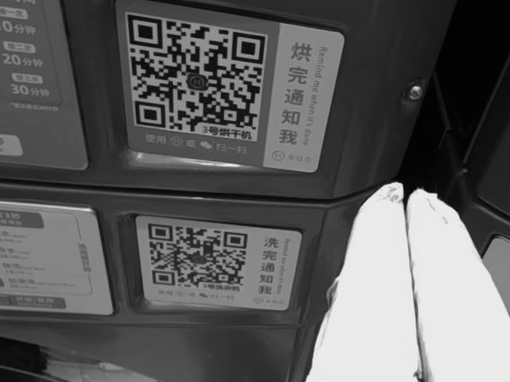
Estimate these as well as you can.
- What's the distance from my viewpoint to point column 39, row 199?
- In camera coordinates, point column 39, row 199 has a depth of 34.5 centimeters.
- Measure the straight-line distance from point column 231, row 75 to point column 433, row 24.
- Straight-line distance, point column 231, row 75 to point column 433, row 24: 9.9 centimeters.
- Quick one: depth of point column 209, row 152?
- Point column 209, row 152 sits 31.8 centimeters from the camera.
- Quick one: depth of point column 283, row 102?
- In this image, the depth of point column 283, row 102 is roughly 29.4 centimeters.
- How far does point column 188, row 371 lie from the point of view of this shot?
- The estimated depth of point column 188, row 371 from the camera is 47.8 centimeters.
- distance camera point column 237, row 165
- The distance from the camera to point column 237, row 165 is 32.3 centimeters.
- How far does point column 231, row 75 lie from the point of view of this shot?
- Seen from the camera, point column 231, row 75 lies at a depth of 28.4 centimeters.
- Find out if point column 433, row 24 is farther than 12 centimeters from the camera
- Yep
